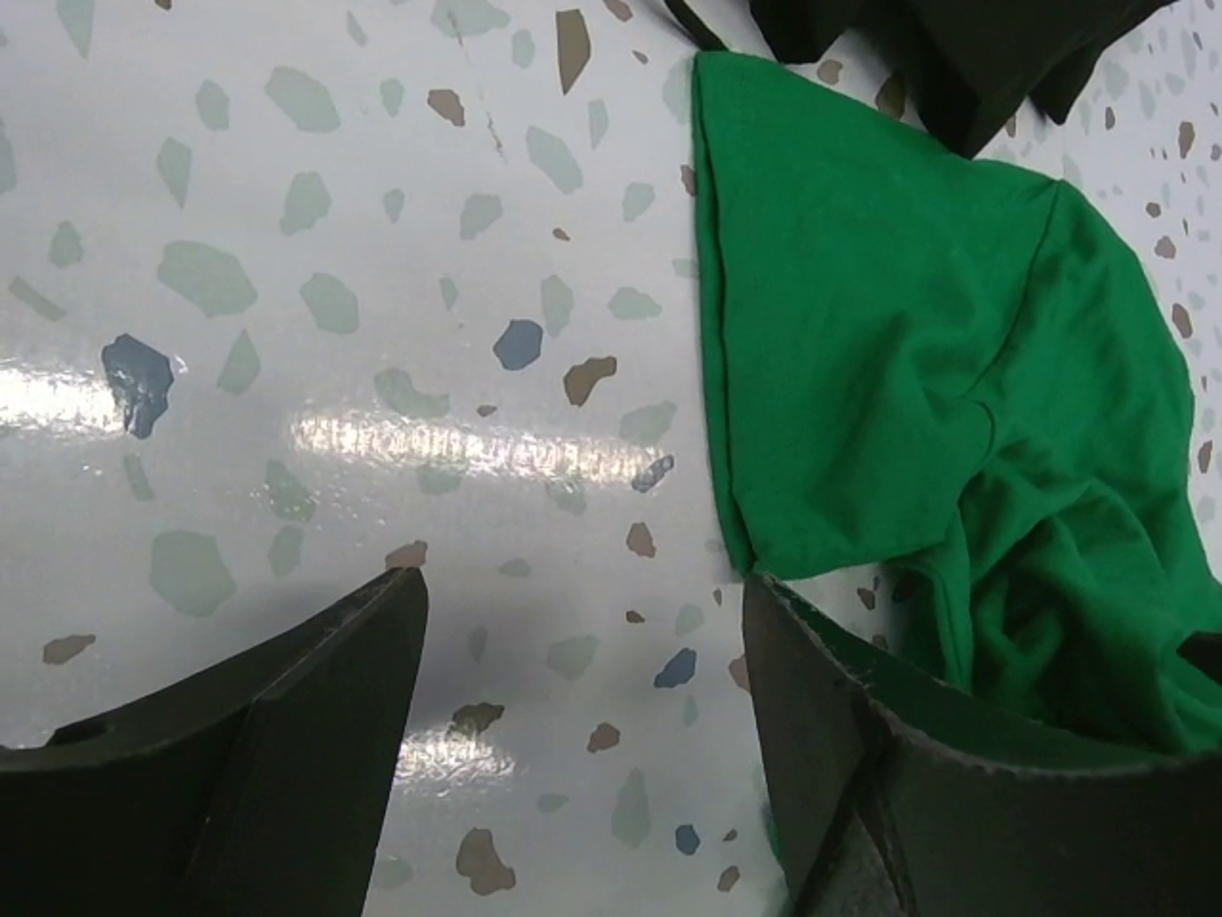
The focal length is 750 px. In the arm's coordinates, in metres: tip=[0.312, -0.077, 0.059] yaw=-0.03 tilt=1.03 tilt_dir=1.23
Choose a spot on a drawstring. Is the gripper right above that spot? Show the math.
Drawstring: pixel (707, 39)
Where the gripper would land: (497, 577)
Gap right in the image ≈ 0.061 m
Gap up in the image ≈ 0.167 m
Image right, in the arm's axes = (cos(yaw), sin(yaw)) = (cos(-0.03), sin(-0.03)) = (1.000, -0.030)
Image up, in the arm's axes = (-sin(yaw), cos(yaw)) = (0.030, 1.000)
Move = gap right * image right + gap up * image up = 0.061 * (1.000, -0.030) + 0.167 * (0.030, 1.000) = (0.066, 0.165) m
Goal = tip + move = (0.312, -0.077) + (0.066, 0.165) = (0.378, 0.088) m
Distance to move = sqrt(0.066^2 + 0.165^2) = 0.178 m
Lined up (within 0.02 m)? 0.178 >= 0.02, so no
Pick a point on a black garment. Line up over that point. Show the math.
Black garment: pixel (974, 58)
Where the gripper would land: (497, 577)
Gap right in the image ≈ 0.152 m
Gap up in the image ≈ 0.175 m
Image right, in the arm's axes = (cos(yaw), sin(yaw)) = (cos(-0.03), sin(-0.03)) = (1.000, -0.030)
Image up, in the arm's axes = (-sin(yaw), cos(yaw)) = (0.030, 1.000)
Move = gap right * image right + gap up * image up = 0.152 * (1.000, -0.030) + 0.175 * (0.030, 1.000) = (0.157, 0.170) m
Goal = tip + move = (0.312, -0.077) + (0.157, 0.170) = (0.469, 0.093) m
Distance to move = sqrt(0.157^2 + 0.170^2) = 0.231 m
Lined up already (within 0.02 m)? 0.231 >= 0.02, so no
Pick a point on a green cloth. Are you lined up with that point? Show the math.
Green cloth: pixel (948, 392)
Where the gripper would land: (497, 577)
Gap right in the image ≈ 0.164 m
Gap up in the image ≈ 0.065 m
Image right, in the arm's axes = (cos(yaw), sin(yaw)) = (cos(-0.03), sin(-0.03)) = (1.000, -0.030)
Image up, in the arm's axes = (-sin(yaw), cos(yaw)) = (0.030, 1.000)
Move = gap right * image right + gap up * image up = 0.164 * (1.000, -0.030) + 0.065 * (0.030, 1.000) = (0.166, 0.060) m
Goal = tip + move = (0.312, -0.077) + (0.166, 0.060) = (0.478, -0.017) m
Distance to move = sqrt(0.166^2 + 0.060^2) = 0.177 m
Lined up (within 0.02 m)? 0.177 >= 0.02, so no
